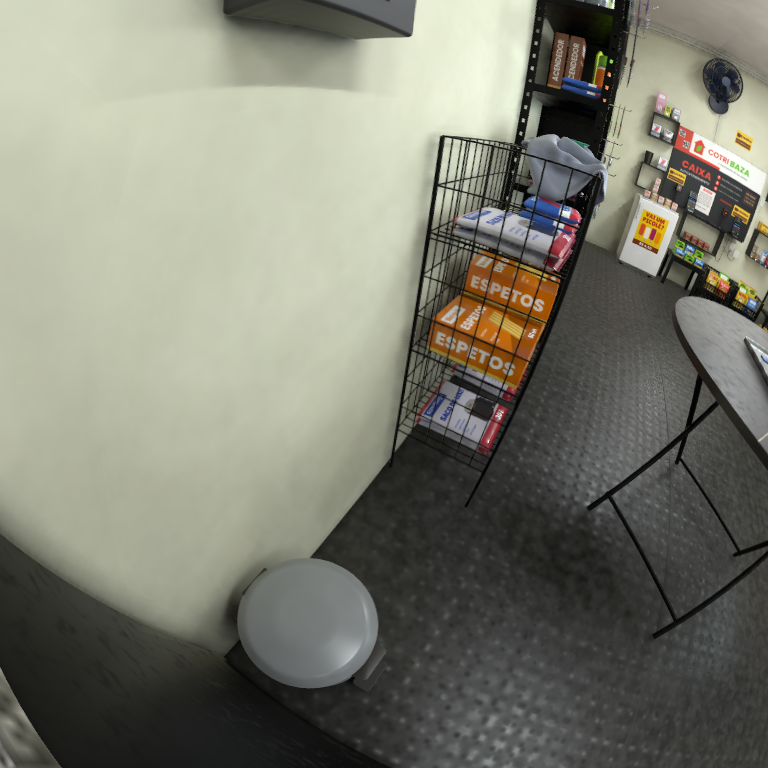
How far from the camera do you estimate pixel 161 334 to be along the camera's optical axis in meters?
0.301

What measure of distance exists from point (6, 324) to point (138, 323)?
126mm

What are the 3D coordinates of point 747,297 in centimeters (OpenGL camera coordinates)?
(436.1, 103.8, -271.0)

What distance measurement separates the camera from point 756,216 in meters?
2.276

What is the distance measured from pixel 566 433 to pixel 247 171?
58.54 inches

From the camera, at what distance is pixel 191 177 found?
0.252 metres

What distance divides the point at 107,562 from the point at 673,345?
10.327 ft

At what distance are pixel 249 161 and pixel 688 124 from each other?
4.818 metres

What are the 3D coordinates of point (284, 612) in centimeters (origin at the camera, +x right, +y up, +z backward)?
(-16.7, -38.3, -51.1)

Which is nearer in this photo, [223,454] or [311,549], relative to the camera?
[223,454]

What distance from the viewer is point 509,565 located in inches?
38.25

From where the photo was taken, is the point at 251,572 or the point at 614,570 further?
the point at 614,570

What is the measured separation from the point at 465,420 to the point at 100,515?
953 mm

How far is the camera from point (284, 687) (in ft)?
2.180

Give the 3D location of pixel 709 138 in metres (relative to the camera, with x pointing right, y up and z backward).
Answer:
(3.616, 2.728, -2.189)

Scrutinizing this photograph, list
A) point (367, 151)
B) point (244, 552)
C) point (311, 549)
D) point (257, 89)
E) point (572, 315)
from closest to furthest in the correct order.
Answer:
point (257, 89) < point (367, 151) < point (244, 552) < point (311, 549) < point (572, 315)

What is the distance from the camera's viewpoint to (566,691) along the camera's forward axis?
0.660 meters

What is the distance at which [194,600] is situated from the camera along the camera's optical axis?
0.507 meters

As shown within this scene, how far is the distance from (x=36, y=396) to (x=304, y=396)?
41.7 centimetres

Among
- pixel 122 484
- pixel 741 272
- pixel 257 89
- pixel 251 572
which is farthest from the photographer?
pixel 741 272

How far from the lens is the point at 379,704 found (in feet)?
2.153

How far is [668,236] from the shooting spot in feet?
9.212

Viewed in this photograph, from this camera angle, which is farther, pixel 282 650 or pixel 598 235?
pixel 598 235
